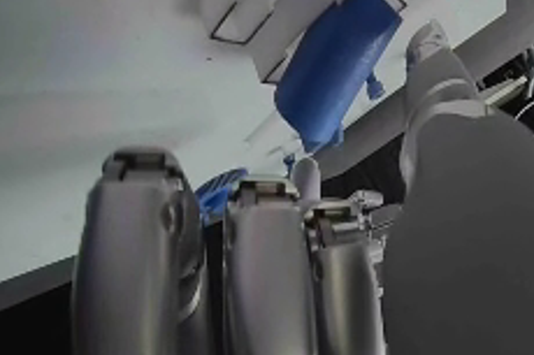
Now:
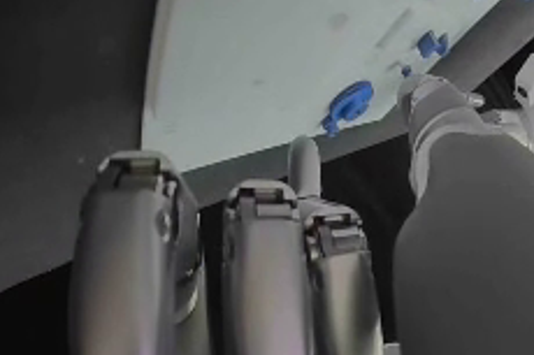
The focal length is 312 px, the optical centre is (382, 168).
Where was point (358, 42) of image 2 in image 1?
[212, 148]
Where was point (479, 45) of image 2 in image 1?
[386, 115]
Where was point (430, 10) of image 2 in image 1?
hidden
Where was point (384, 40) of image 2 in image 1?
[250, 139]
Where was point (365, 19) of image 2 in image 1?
[215, 128]
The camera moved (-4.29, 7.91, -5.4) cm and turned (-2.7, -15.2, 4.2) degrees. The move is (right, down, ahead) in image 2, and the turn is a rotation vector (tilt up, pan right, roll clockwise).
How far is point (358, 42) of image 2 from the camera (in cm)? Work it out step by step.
Match in image 1: (212, 148)
Lens distortion: too large to triangulate
Estimated depth ≈ 28.3 cm
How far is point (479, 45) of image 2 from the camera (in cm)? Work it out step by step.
Match in image 1: (386, 115)
Lens distortion: too large to triangulate
Estimated depth ≈ 51.7 cm
